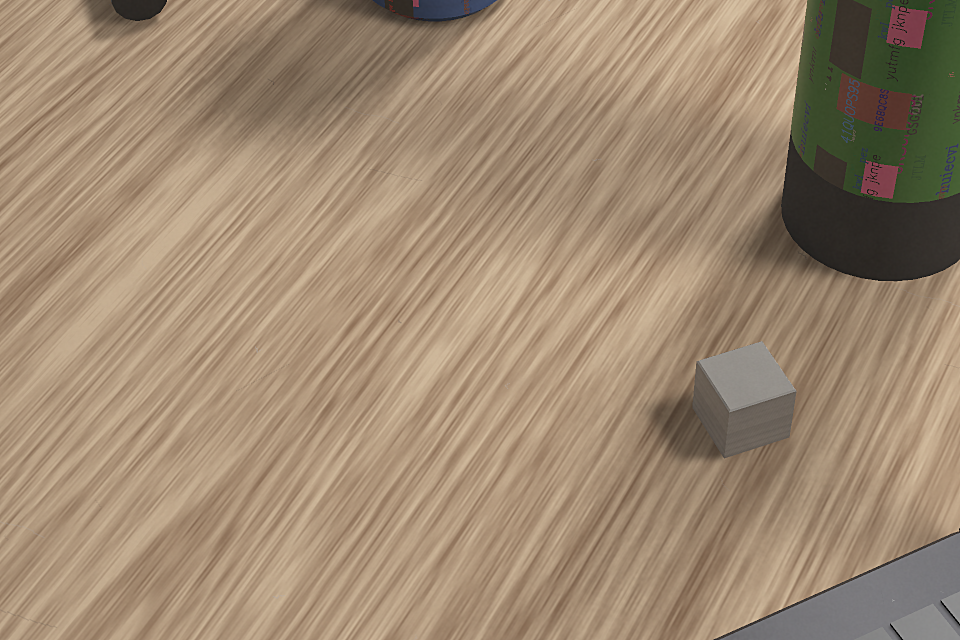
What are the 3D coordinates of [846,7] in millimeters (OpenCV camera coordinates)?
(124, -105, 609)

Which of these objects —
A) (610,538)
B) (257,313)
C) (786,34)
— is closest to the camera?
(610,538)

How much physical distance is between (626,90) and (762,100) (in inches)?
2.25

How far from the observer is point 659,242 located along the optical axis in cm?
70.0

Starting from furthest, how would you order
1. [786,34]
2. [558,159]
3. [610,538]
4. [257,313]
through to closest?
[786,34]
[558,159]
[257,313]
[610,538]

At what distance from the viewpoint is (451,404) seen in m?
0.644

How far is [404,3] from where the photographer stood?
2.596 feet

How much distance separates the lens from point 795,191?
0.685m

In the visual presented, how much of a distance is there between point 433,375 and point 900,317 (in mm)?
174

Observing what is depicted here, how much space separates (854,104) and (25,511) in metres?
0.319

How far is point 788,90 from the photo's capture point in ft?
2.502

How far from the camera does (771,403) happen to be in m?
0.611

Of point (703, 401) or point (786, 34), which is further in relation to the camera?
point (786, 34)

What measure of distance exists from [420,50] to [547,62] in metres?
0.056

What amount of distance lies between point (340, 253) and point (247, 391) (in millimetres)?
77

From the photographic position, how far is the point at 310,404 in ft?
2.119

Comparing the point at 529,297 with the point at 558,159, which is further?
the point at 558,159

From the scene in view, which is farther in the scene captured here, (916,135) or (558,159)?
(558,159)

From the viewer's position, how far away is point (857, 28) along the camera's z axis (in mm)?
610

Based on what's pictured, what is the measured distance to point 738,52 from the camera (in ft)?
2.564

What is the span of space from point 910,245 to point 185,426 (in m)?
0.273

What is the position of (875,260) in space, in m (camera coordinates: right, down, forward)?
(0.148, -0.022, 0.675)

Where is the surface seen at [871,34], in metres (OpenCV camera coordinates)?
(0.132, -0.096, 0.608)
